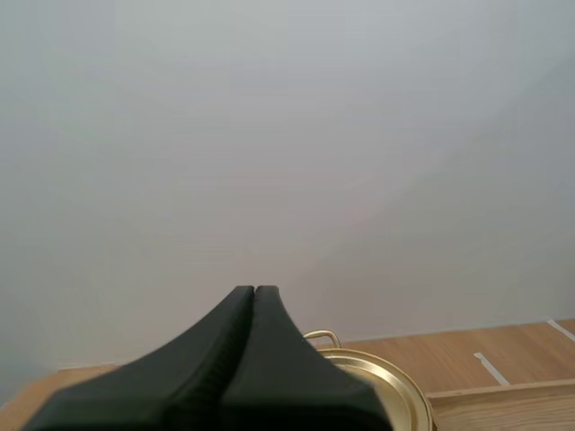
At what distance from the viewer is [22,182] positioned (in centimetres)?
44.9

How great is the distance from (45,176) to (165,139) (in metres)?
0.163

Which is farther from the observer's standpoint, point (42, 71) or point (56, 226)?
point (56, 226)

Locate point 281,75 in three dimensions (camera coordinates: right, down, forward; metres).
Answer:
(-0.013, -0.172, 0.446)

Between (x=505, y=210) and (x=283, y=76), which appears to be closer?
(x=283, y=76)

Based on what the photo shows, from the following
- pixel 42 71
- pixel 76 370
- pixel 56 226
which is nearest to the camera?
pixel 42 71

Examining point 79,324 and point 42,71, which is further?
point 79,324

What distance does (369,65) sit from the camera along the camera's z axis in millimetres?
452

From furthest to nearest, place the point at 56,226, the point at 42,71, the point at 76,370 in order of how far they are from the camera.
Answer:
the point at 76,370, the point at 56,226, the point at 42,71

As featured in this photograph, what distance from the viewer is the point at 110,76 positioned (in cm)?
42.7

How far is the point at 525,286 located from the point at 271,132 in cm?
46.8

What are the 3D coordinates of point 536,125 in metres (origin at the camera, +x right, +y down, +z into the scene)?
(0.347, -0.121, 0.492)

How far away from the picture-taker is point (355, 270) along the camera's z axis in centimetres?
52.4

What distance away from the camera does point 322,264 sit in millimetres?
517

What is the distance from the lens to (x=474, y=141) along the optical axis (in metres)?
0.490

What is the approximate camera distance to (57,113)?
0.432m

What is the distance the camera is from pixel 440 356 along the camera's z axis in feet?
1.667

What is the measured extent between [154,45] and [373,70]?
27.5 centimetres

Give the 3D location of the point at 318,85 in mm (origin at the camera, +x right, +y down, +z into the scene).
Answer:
(34, -162, 453)

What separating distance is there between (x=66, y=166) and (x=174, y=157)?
0.138 metres

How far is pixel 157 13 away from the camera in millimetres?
415

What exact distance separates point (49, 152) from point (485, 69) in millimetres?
581

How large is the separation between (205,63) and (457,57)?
0.328 metres
